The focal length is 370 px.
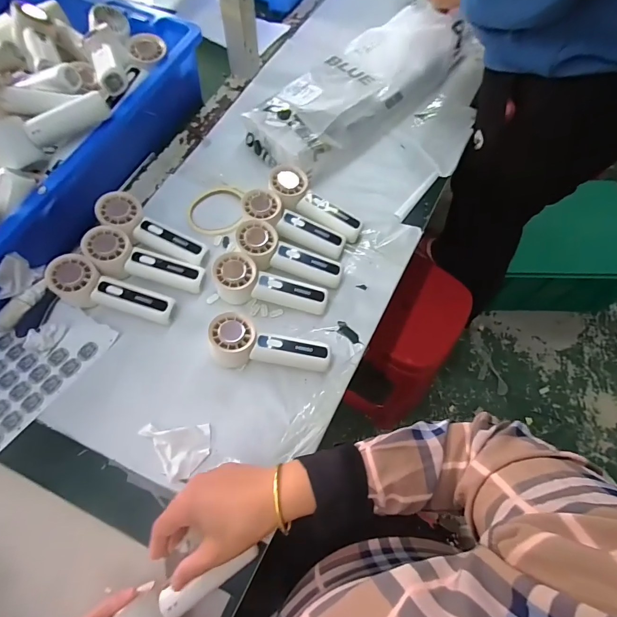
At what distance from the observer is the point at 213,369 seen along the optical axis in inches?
19.12

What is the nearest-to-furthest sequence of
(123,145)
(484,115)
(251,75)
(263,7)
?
(123,145)
(484,115)
(251,75)
(263,7)

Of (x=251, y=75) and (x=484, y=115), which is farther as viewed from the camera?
(x=251, y=75)

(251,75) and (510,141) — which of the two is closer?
(510,141)

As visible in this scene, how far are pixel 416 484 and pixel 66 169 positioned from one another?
562 millimetres

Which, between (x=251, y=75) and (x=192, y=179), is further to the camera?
(x=251, y=75)

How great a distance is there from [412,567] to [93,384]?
433mm

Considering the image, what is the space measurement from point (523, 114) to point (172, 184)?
22.23 inches

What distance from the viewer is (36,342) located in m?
0.471

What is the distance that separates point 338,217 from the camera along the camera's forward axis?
56.2 cm

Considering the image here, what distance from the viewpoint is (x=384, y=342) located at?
98.0cm

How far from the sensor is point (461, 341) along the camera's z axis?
4.275 ft

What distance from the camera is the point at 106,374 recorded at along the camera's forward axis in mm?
476

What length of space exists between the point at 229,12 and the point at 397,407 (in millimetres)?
937

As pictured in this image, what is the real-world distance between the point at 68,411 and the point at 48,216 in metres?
0.257

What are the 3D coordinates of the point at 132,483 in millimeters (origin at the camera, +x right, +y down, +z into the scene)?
(-208, 209, 420)

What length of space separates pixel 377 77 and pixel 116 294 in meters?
0.561

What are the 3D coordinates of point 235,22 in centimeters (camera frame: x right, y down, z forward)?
(-11.9, -46.3, 65.0)

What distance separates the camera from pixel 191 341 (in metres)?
0.501

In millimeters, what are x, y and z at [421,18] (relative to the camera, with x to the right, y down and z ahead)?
(206, -521, 714)

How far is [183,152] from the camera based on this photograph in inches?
25.69

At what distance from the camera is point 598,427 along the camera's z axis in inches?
46.25

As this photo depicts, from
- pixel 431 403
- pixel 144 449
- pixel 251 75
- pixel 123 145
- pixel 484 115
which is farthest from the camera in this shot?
pixel 431 403
